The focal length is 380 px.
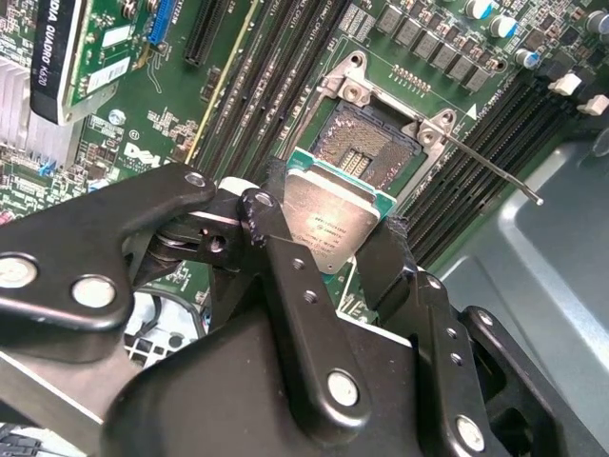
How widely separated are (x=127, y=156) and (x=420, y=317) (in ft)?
0.58

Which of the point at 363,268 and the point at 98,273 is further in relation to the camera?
the point at 363,268

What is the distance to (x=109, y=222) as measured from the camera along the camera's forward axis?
0.08 m

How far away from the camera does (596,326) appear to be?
15.2 cm

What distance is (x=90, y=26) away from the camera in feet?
0.36

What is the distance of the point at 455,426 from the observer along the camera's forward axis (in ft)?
0.22

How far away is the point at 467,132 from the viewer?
0.20 meters

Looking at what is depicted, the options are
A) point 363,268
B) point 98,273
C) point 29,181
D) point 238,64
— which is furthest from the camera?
point 29,181

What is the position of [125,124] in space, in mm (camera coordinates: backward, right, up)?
(-195, -93, 53)

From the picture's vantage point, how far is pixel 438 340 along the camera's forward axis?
8.9 cm

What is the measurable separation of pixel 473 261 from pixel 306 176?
14.0cm

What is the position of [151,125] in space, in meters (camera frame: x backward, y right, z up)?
(-0.195, -0.079, 0.053)

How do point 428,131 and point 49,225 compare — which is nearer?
point 49,225

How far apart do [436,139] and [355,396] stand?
0.16m

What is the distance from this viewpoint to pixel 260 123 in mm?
192

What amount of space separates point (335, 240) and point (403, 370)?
0.249 ft

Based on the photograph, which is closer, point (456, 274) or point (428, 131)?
point (428, 131)

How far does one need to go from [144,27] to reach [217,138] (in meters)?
0.06

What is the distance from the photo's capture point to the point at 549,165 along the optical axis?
206 millimetres

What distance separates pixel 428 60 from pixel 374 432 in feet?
0.54

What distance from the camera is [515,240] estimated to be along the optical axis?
0.21m

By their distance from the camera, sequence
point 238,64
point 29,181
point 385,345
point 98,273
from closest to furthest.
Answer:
point 98,273 → point 385,345 → point 238,64 → point 29,181

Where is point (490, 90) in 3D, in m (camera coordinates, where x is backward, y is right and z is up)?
(-0.185, 0.093, 0.067)
